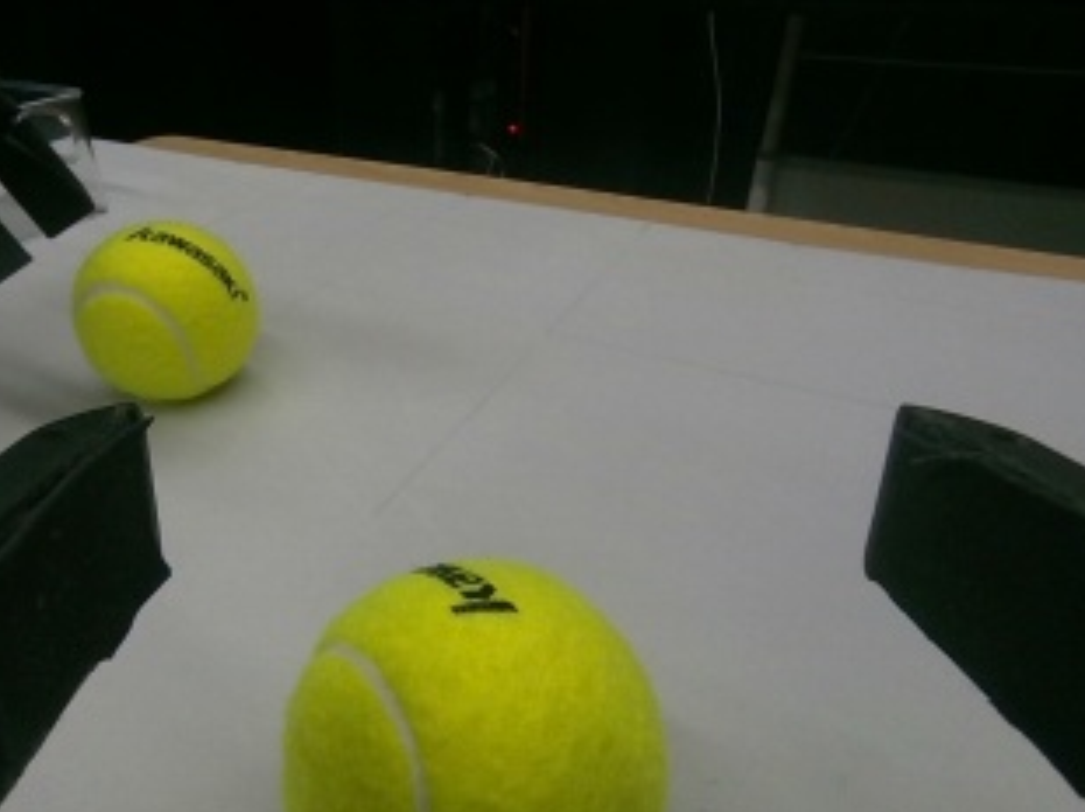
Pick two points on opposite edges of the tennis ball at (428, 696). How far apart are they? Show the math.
Physical size ≈ 5.6 cm
Edges: (295, 696), (652, 696)
Size in the image = 652 − 295 = 357 px
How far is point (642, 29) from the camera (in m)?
1.620
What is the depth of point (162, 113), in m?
1.215
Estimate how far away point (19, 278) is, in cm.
39.9
